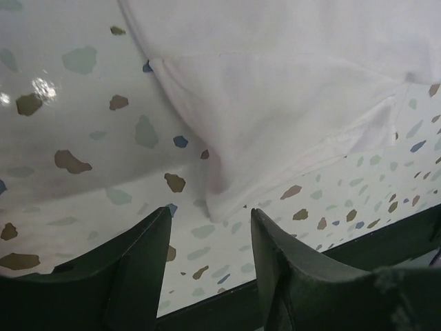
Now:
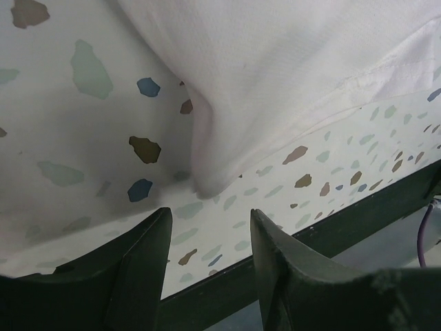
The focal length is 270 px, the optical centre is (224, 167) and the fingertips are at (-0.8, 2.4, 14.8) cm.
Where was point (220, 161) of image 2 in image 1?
[228, 193]
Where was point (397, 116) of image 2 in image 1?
[383, 163]
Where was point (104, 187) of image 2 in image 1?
[143, 207]
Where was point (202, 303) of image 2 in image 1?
[211, 320]
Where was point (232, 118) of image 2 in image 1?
[237, 163]
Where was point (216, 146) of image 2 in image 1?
[225, 182]
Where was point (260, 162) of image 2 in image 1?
[260, 196]
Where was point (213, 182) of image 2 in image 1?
[222, 208]
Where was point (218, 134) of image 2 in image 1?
[226, 173]
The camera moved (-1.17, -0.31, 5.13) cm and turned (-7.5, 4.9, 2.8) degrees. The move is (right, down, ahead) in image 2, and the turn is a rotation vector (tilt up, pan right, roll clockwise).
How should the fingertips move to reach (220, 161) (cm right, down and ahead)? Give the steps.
Match in image 1: (228, 193)
Lens distortion: small
Without the rotation = (228, 193) rotated by (7.5, -4.9, -2.8) degrees = (205, 158)
Parallax in x = 205 - 220 = -15 px
Pixels from centre = 205 - 224 = -19 px
Depth = (focal length · move right - pixels from centre · move ahead) / parallax = (270 · (-1.17) - (-19) · 5.13) / (-15) = (-315.9 - (-97.47)) / (-15) = -218.43 / (-15) = 14.6 cm
Right of the camera = (x - centre x) · depth / focal length = (220 - 224) · 14.6 / 270 = -0.2 cm
Down from the camera = (y - centre y) · depth / focal length = (161 - 167) · 14.6 / 270 = -0.3 cm
Offset = (right, down, depth) - fingertips = (-0.2, -0.3, 14.6) - (-0.8, 2.4, 14.8) = (0.6, -2.7, -0.2) cm
Is that point where the fingertips would close? no
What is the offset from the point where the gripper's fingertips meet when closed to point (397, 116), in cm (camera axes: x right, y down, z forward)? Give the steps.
Match in image 1: (383, 163)
Lens distortion: small
Without the rotation = (383, 163) rotated by (7.5, -4.9, -2.8) degrees = (354, 121)
Parallax in x = 354 - 397 = -43 px
Pixels from centre = 354 - 224 = 130 px
Depth = (focal length · move right - pixels from centre · move ahead) / parallax = (270 · (-1.17) - 130 · 5.13) / (-43) = (-315.9 - 666.9) / (-43) = -982.8 / (-43) = 22.9 cm
Right of the camera ≈ 14.9 cm
Down from the camera ≈ -4.4 cm
Offset = (right, down, depth) - fingertips = (14.9, -4.4, 22.9) - (-0.8, 2.4, 14.8) = (15.7, -6.8, 8.1) cm
Is that point where the fingertips would close? no
